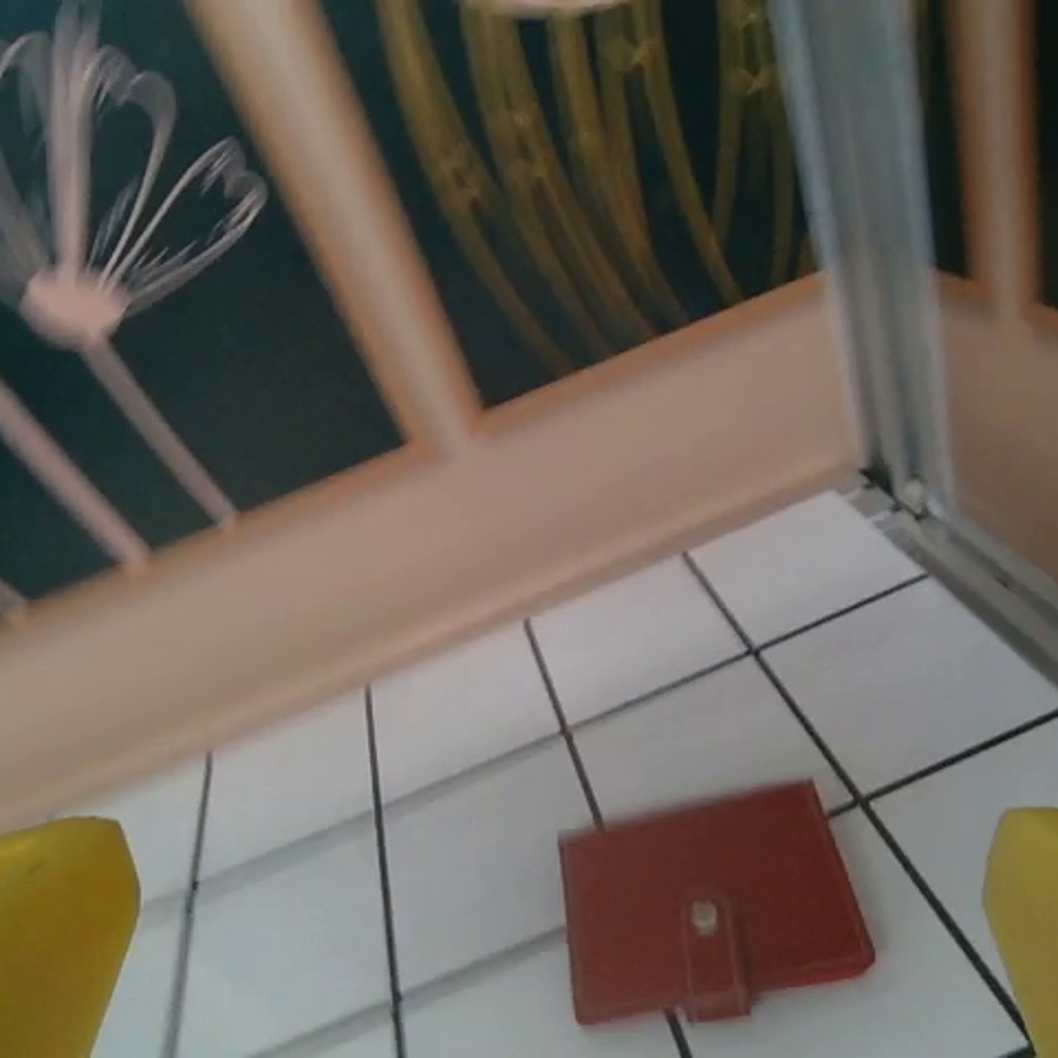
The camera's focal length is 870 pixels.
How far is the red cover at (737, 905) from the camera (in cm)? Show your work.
Real size ≈ 10.3 cm
Edge pixels: (569, 944), (848, 880)
Size in the image = sqrt((848 - 569)^2 + (944 - 880)^2) = 286 px
Distance = focal length * real size / size in the image = 870 * 10.3 / 286 = 31.3 cm
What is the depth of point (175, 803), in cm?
48.1
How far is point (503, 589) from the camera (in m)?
0.532
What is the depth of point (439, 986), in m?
0.339
